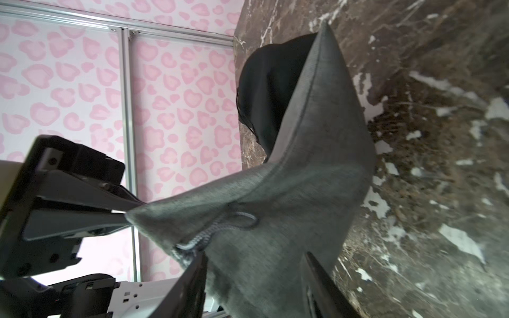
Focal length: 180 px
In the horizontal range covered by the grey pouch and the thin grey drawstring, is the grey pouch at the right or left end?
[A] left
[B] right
B
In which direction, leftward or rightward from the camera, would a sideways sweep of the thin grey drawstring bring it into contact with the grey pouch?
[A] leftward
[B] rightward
B
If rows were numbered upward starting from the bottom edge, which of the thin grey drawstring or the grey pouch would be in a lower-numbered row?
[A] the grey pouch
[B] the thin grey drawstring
B
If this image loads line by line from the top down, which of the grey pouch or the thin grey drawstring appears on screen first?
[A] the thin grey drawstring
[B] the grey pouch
B
